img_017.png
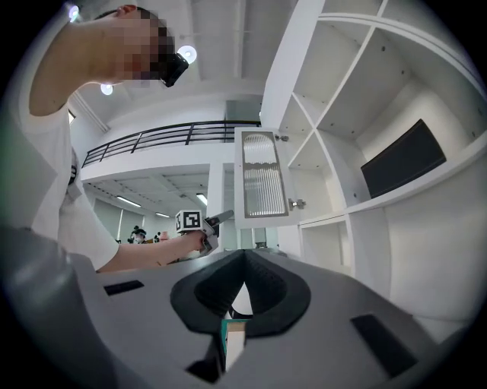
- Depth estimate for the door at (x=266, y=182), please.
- 57.6 centimeters
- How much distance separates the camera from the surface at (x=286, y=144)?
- 67.9 centimeters
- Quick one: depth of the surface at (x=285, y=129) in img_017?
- 71.0 centimeters
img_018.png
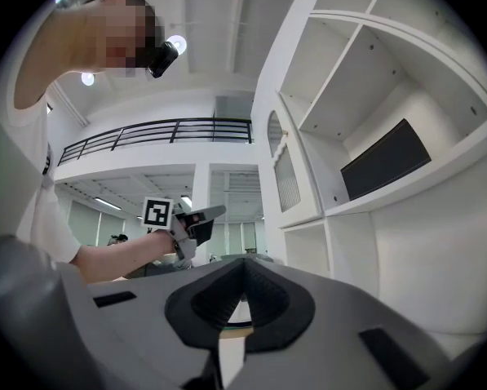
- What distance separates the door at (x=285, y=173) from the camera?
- 50.8 centimeters
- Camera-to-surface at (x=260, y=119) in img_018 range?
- 168.6 centimeters
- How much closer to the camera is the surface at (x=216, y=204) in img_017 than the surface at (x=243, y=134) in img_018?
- 83.1 centimeters
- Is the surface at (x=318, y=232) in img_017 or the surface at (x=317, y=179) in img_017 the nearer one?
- The surface at (x=318, y=232) in img_017
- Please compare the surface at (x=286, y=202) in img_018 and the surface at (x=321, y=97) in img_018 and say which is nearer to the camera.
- The surface at (x=321, y=97) in img_018
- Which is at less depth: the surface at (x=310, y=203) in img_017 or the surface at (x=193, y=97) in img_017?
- The surface at (x=310, y=203) in img_017
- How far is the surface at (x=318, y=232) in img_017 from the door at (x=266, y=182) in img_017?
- 36.1 centimeters
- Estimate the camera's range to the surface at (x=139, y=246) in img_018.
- 20.7 centimeters
